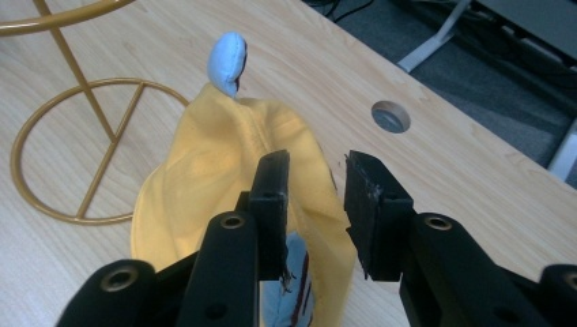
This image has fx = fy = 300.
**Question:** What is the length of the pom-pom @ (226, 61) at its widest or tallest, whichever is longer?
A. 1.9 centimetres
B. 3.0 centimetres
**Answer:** B

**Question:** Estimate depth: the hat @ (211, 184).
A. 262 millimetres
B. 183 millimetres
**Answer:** B

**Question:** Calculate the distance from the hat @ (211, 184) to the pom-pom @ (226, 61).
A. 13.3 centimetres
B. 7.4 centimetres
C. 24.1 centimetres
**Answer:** B

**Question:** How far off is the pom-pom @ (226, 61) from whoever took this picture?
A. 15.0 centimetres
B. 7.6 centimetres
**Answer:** A

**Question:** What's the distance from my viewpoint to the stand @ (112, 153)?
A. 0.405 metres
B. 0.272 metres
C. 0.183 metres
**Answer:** B

